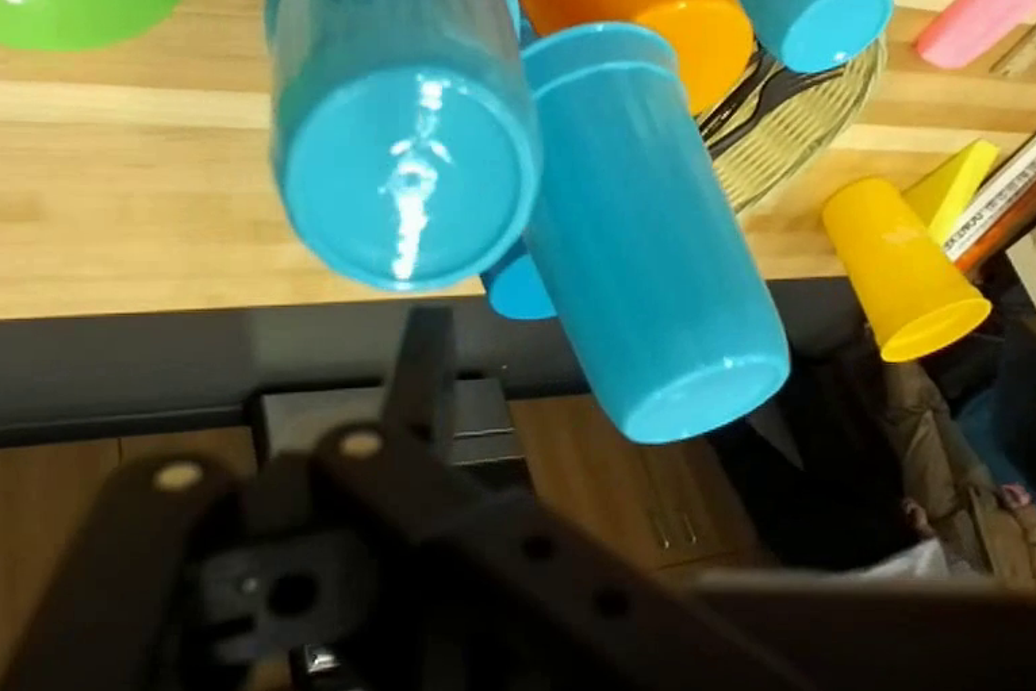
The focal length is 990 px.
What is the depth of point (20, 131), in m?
0.461
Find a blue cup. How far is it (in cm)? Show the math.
Position in the image: (662, 299)
Edges: (554, 35), (712, 430)
Apparent size = sqrt((712 - 554)**2 + (430 - 35)**2) = 425 px
True size ~ 12.7 cm
Depth = focal length * true size / apparent size = 990 * 12.7 / 425 = 29.6 cm
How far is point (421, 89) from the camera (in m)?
0.191
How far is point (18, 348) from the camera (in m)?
1.925
